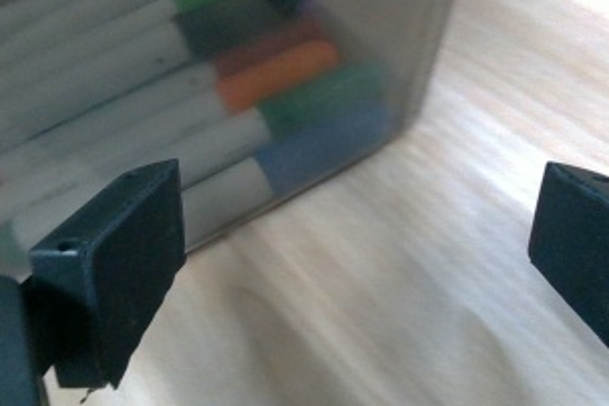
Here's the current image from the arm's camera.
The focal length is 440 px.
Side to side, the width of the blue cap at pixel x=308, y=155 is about 0.016 m.
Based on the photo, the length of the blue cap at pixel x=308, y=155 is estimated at 0.050 m.
